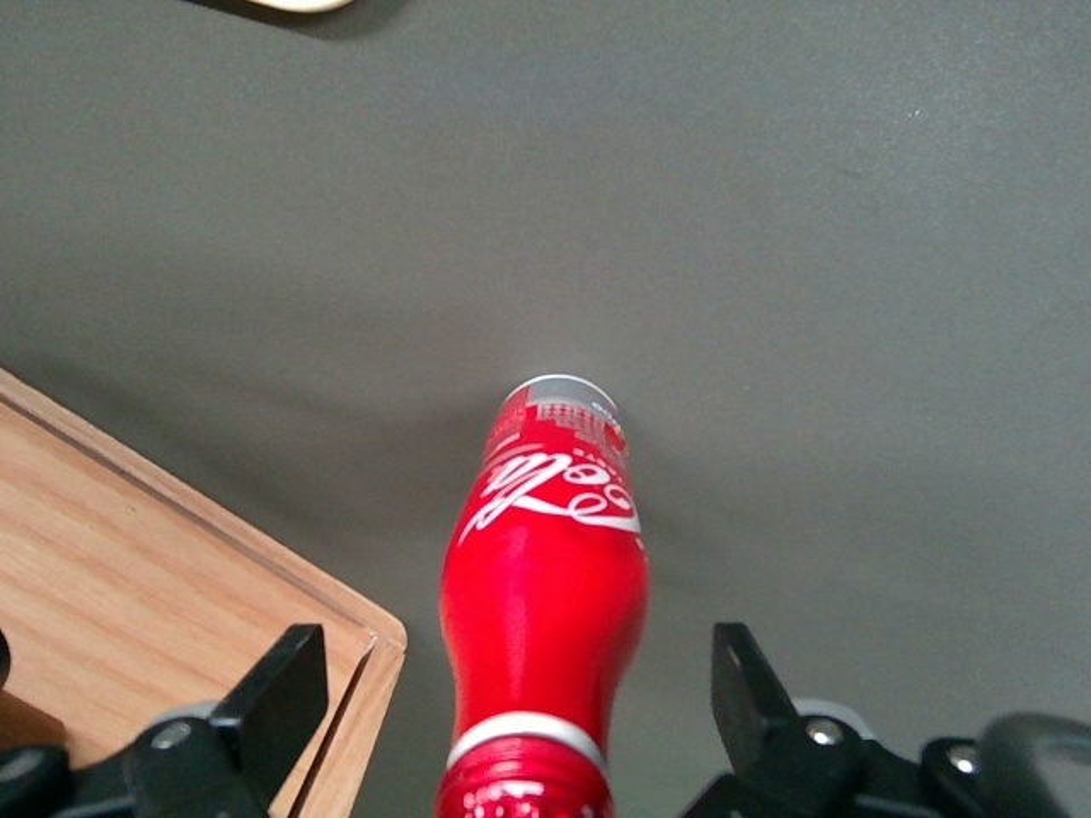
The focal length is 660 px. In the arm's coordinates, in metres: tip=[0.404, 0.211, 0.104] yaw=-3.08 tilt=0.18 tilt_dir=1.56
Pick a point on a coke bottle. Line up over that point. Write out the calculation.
Coke bottle: pixel (549, 587)
Where the gripper would land: (534, 450)
Error right in the image ≈ 0.009 m
Error up in the image ≈ 0.020 m (as if seen from straight overhead; perspective puts the point's pixel below the landing spot)
Image right, in the arm's axes = (cos(yaw), sin(yaw)) = (cos(-3.08), sin(-3.08)) = (-0.998, -0.062)
Image up, in the arm's axes = (-sin(yaw), cos(yaw)) = (0.062, -0.998)
Move = error right × image right + error up × image up = 0.009 × (-0.998, -0.062) + 0.020 × (0.062, -0.998) = (-0.008, -0.021) m
Goal = tip + move = (0.404, 0.211) + (-0.008, -0.021) = (0.396, 0.190) m
Length of the move = √((-0.008)² + (-0.021)²) = 0.022 m
Lined up already (within 0.02 m)? 0.022 ≥ 0.02, so no
